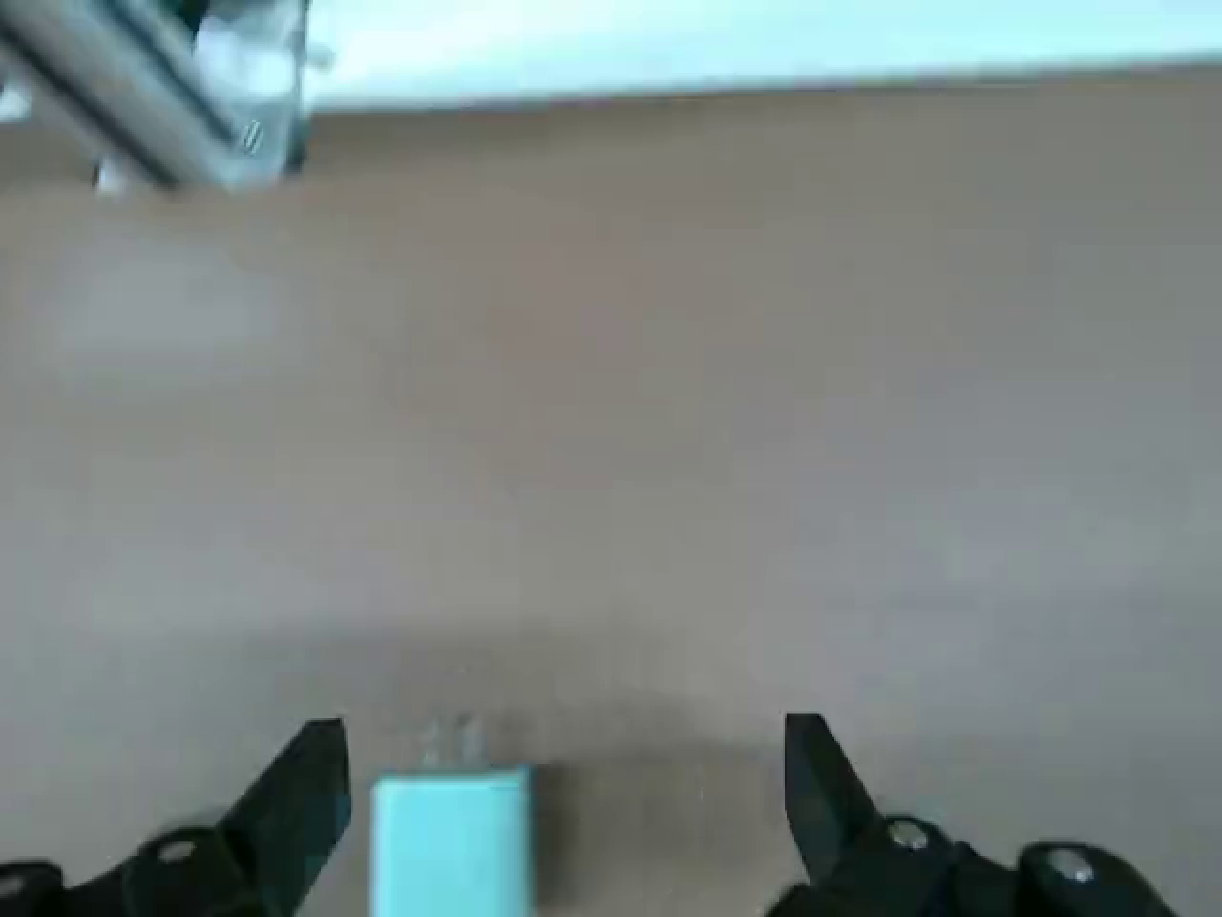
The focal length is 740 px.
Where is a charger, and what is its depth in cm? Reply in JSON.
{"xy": [451, 843], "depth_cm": 20.3}
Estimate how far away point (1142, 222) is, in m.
0.264
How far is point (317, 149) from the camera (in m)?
0.292
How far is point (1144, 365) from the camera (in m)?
0.251
